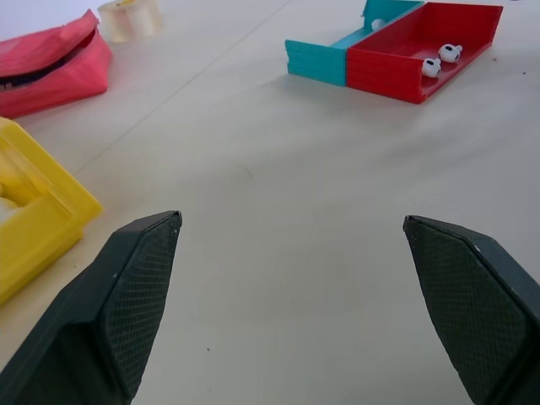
<question>Between the surface at (71, 190) and the surface at (436, 313), how far is it?
A) 0.221 m B) 0.393 m C) 0.698 m D) 0.125 m</question>
<answer>A)</answer>
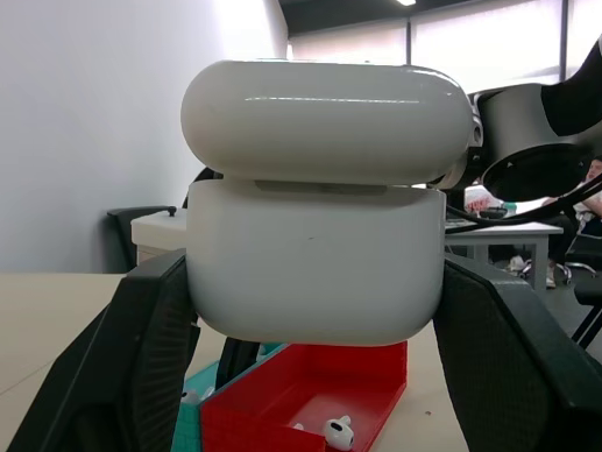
<question>Between the surface at (298, 351) and the surface at (338, 207), how far is it?
A) 0.442 m B) 0.292 m C) 0.669 m</question>
<answer>B)</answer>
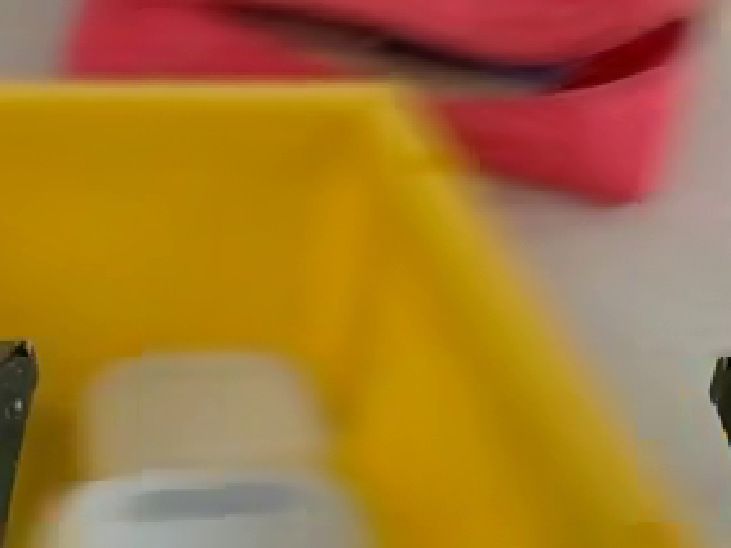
<question>Between the surface at (303, 386) and the surface at (24, 368), how far is it?
A) 0.118 m B) 0.192 m</question>
<answer>A)</answer>
